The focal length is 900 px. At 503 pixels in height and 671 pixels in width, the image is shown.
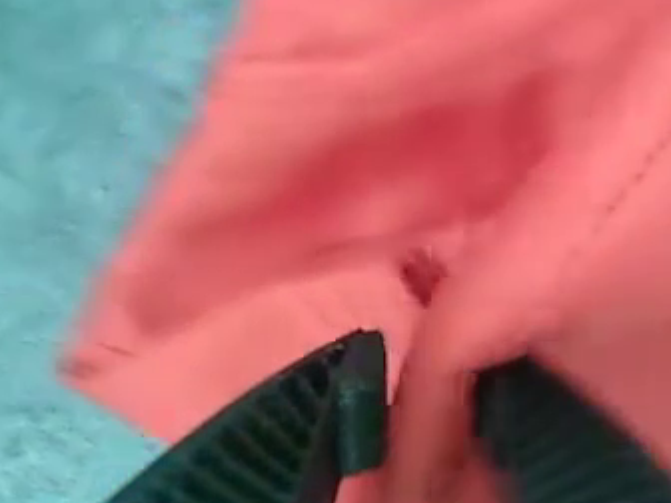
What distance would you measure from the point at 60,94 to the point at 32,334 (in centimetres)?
4.8

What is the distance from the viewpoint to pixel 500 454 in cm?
10.7

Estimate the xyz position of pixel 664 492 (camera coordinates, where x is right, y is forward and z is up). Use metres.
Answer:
(0.036, 0.095, -0.026)

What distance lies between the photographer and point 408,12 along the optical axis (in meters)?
0.134

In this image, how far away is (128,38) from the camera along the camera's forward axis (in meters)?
0.154

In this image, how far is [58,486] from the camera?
0.641 feet

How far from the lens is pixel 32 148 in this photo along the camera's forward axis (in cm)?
16.4

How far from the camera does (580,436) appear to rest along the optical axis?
107 millimetres

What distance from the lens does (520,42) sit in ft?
0.431

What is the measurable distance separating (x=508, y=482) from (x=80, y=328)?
0.337ft

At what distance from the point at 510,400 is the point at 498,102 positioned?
0.154 feet

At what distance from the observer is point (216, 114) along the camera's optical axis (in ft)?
0.488

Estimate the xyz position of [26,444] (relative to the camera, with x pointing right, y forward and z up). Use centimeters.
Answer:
(-6.1, 19.2, -3.8)

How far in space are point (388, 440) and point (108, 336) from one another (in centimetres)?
6.3

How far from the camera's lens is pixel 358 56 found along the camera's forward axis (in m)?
0.137

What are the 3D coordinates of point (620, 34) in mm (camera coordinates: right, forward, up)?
(42, 129, 32)

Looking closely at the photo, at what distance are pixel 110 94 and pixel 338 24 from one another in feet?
0.146

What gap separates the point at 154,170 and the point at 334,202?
0.034 meters
